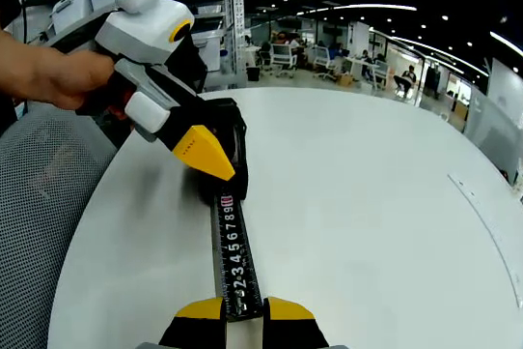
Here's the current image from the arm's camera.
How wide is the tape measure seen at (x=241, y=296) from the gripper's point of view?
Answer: roughly 0.022 metres
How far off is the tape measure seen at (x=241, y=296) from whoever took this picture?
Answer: roughly 0.108 metres
